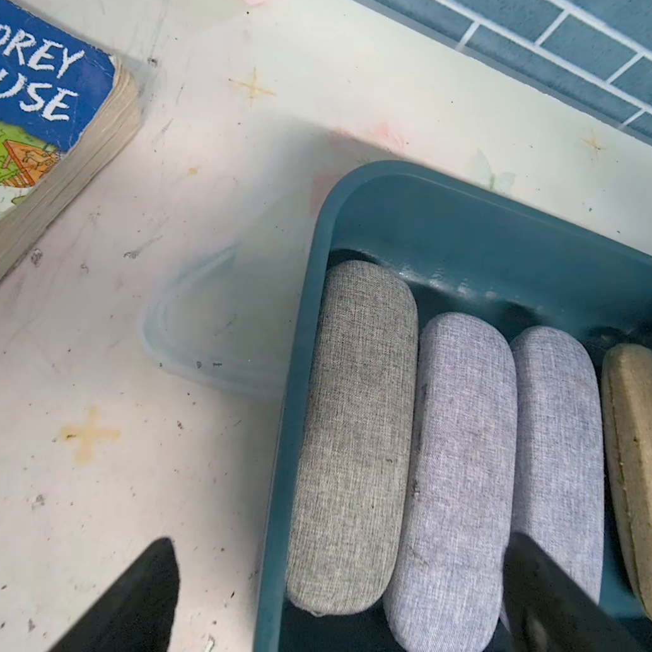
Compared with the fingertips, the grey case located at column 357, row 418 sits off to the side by 0.8 centimetres right.
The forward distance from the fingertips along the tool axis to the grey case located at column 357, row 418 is 9.3 centimetres.
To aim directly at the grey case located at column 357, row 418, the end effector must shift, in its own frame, down.
